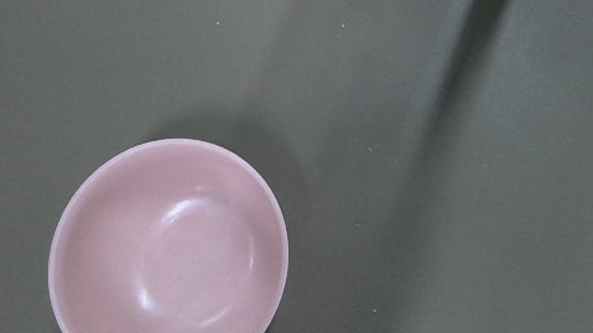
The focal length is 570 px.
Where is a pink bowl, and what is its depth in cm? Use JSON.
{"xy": [167, 266], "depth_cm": 36.8}
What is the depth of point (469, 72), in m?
0.400
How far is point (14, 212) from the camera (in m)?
0.384
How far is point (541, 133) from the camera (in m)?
0.387
